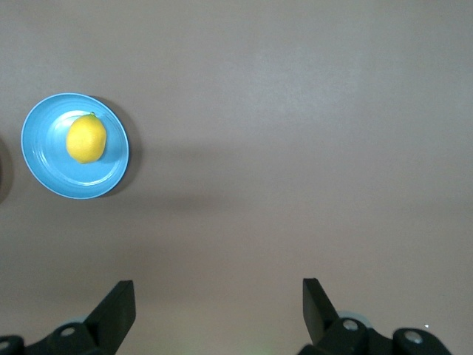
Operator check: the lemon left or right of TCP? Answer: left
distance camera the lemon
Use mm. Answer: 487
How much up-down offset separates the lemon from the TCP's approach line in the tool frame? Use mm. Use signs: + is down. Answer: -90
